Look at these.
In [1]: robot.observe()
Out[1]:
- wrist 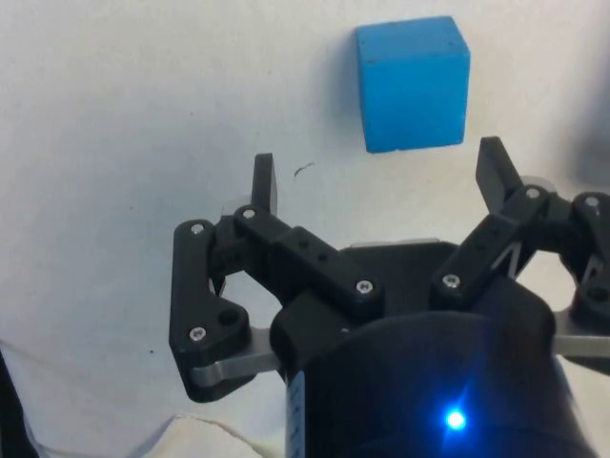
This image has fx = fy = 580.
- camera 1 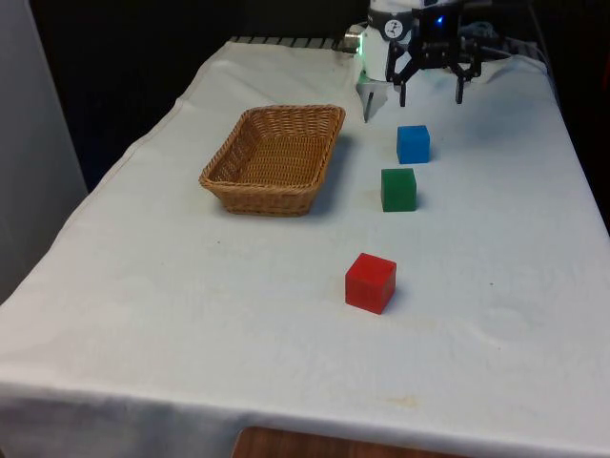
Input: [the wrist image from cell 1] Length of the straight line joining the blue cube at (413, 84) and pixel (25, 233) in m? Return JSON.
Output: {"result_m": 0.283}
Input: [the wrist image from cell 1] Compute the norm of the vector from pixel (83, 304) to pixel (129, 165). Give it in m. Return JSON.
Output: {"result_m": 0.138}
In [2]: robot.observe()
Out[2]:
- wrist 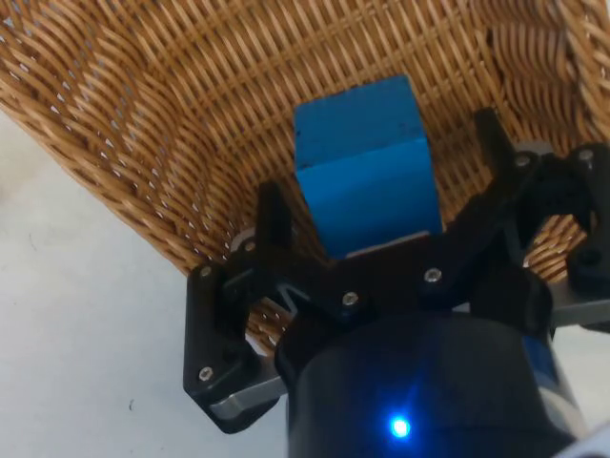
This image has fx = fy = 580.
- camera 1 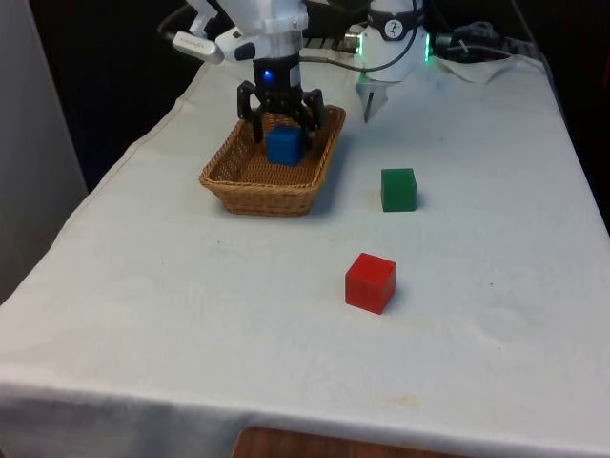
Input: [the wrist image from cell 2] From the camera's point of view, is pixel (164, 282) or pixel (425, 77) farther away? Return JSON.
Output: {"result": "pixel (164, 282)"}
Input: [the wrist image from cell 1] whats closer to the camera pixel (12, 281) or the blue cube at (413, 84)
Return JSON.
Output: {"result": "blue cube at (413, 84)"}
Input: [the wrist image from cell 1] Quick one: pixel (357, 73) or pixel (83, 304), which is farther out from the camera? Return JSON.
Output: {"result": "pixel (83, 304)"}
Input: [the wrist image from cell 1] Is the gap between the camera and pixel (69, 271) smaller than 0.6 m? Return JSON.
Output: {"result": true}
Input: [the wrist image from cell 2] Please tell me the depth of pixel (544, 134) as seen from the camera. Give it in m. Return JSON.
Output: {"result_m": 0.270}
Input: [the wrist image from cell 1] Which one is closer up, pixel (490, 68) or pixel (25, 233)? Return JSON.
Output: {"result": "pixel (490, 68)"}
